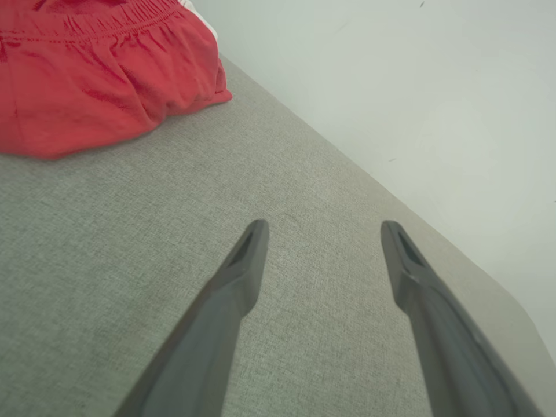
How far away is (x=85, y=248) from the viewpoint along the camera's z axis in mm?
162

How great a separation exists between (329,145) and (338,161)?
3.7 centimetres

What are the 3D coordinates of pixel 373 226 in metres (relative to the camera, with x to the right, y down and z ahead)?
(0.119, 0.023, 0.337)

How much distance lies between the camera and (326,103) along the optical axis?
60.0 centimetres

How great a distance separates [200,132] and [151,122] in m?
0.053

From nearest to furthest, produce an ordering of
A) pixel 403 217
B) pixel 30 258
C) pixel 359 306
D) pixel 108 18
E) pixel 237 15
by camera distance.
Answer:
pixel 30 258, pixel 108 18, pixel 359 306, pixel 403 217, pixel 237 15

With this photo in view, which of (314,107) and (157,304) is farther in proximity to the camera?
(314,107)

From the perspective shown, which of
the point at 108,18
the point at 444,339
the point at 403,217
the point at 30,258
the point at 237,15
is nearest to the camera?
the point at 444,339

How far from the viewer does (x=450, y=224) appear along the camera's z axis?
27.26 inches

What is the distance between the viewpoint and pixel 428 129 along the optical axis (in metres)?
0.580

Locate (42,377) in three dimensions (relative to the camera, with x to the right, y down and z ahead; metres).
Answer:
(-0.103, 0.074, 0.125)

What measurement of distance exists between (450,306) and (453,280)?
1.290ft

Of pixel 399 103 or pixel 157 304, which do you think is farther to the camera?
pixel 399 103

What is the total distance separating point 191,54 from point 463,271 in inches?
19.55

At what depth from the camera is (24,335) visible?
13.0cm

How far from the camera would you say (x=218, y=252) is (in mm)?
201

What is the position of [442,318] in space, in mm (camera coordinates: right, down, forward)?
(41, 28, 64)

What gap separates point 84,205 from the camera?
0.175 metres

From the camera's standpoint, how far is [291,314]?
20.1 cm

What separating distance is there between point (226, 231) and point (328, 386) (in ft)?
0.435

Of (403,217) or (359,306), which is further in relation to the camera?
(403,217)

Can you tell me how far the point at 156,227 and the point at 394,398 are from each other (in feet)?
0.728

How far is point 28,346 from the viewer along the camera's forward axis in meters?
0.129
